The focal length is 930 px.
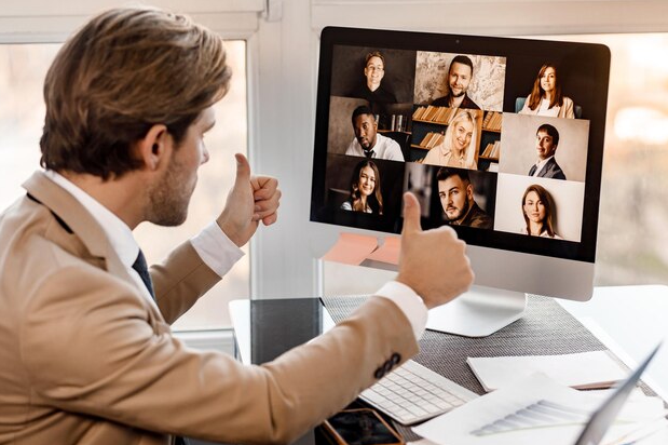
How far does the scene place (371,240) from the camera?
1.67 meters

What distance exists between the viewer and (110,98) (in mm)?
1166

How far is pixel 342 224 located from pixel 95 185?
1.81ft

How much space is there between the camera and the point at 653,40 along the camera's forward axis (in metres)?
1.97

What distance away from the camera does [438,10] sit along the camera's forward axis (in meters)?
1.88

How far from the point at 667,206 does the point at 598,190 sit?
26.1 inches

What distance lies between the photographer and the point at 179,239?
6.74 feet

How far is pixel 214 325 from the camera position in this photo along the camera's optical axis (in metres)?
2.13

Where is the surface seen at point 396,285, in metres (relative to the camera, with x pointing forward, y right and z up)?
(1.24, 0.08, -0.08)

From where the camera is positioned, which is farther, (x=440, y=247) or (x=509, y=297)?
(x=509, y=297)

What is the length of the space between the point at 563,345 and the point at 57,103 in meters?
0.92

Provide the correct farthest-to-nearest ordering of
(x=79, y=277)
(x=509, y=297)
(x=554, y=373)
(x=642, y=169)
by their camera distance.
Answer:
(x=642, y=169), (x=509, y=297), (x=554, y=373), (x=79, y=277)

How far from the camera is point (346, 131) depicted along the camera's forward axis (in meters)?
1.65

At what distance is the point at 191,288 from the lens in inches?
63.4

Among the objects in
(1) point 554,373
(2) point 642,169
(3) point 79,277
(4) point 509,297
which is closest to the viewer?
(3) point 79,277

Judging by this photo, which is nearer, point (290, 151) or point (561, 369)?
point (561, 369)

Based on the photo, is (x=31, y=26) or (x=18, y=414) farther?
(x=31, y=26)

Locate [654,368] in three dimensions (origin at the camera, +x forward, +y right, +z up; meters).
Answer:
(1.53, 0.53, -0.24)

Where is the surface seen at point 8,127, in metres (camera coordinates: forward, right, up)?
(1.96, -0.69, 0.20)

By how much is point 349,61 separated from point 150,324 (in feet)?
2.21

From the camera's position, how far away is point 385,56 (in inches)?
63.1

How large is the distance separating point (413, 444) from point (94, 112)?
61 centimetres

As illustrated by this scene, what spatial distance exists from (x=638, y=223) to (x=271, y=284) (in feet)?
2.73
